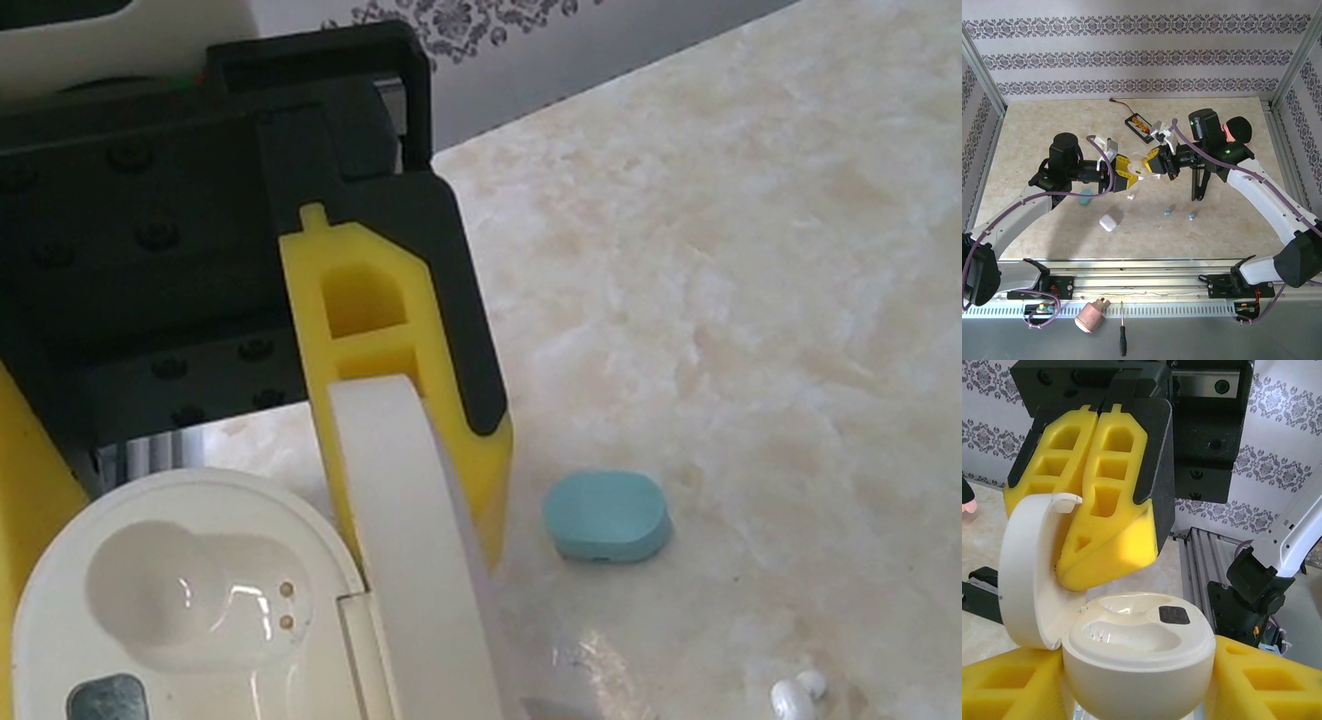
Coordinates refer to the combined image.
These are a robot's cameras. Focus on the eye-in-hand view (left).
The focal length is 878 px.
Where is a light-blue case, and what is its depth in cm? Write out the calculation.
Pixel: (602, 516)
Edges: (542, 518), (669, 518)
Apparent size = 669 − 542 = 127 px
Physical size ≈ 6.0 cm
Distance from the camera = focal length × physical size ÷ apparent size = 878 × 6.0 ÷ 127 = 41.5 cm
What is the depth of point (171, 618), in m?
0.101
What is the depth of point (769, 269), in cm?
50.9
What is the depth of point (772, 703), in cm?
36.3
